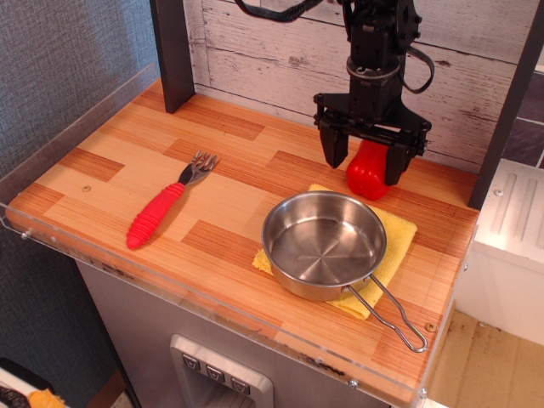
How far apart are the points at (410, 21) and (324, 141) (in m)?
0.130
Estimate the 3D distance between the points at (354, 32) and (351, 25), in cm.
1.4
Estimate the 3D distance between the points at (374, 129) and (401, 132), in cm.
2.5
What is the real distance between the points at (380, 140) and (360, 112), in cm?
3.3
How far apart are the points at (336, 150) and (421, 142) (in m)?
0.079
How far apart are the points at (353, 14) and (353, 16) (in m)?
0.001
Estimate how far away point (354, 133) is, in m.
0.449
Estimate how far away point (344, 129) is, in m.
0.452
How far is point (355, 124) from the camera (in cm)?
44.6
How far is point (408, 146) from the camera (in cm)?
41.8
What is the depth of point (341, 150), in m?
0.478
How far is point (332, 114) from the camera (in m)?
0.447
